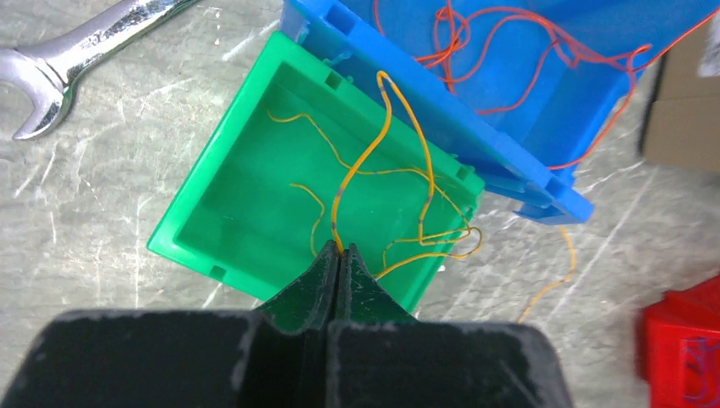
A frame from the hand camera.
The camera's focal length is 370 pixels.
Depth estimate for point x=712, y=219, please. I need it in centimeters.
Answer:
40.0 cm
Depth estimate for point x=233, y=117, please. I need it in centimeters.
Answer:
16.9 cm
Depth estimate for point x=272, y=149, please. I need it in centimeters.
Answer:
25.1 cm
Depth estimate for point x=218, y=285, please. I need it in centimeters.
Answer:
26.3 cm
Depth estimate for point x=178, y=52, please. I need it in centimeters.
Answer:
22.6 cm
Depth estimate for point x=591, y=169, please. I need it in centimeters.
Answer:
33.7 cm
